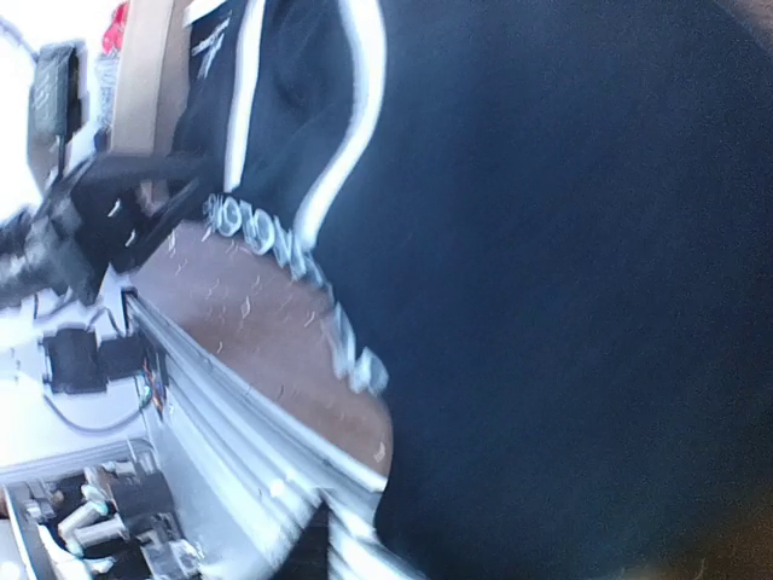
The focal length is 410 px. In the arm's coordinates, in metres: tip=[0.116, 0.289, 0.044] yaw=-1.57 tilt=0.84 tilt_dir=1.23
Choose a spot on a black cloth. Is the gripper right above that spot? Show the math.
Black cloth: pixel (546, 247)
Where the gripper would land: (483, 453)
Offset right in the image ≈ 0.016 m
Offset up in the image ≈ 0.063 m
Image right, in the arm's axes = (cos(yaw), sin(yaw)) = (cos(-1.57), sin(-1.57)) = (0.001, -1.000)
Image up, in the arm's axes = (-sin(yaw), cos(yaw)) = (1.000, 0.001)
Move = offset right × image right + offset up × image up = 0.016 × (0.001, -1.000) + 0.063 × (1.000, 0.001) = (0.063, -0.016) m
New position = tip + move = (0.116, 0.289) + (0.063, -0.016) = (0.179, 0.273) m
Length of the move = √(0.063² + (-0.016)²) = 0.065 m
Lined up (within 0.02 m)? 0.065 ≥ 0.02, so no
